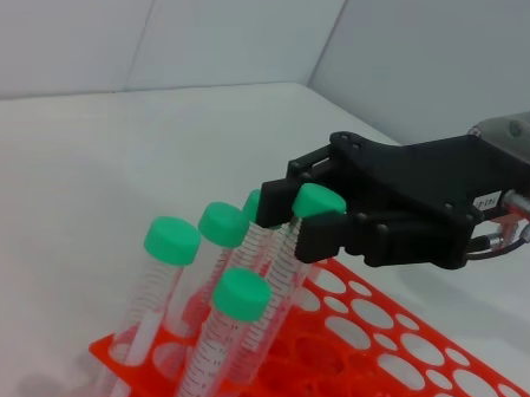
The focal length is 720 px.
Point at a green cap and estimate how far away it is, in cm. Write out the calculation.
Position in the image: (242, 291)
Opposite edges: (218, 282), (265, 306)
Size in pixels = √((265 - 218)² + (306 - 282)²) = 53 px
Physical size ≈ 2.0 cm
Distance from the camera = focal length × physical size / size in pixels = 720 × 2.0 / 53 = 27.2 cm
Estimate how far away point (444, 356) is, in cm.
43.2
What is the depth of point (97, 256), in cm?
46.3
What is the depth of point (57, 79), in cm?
63.0
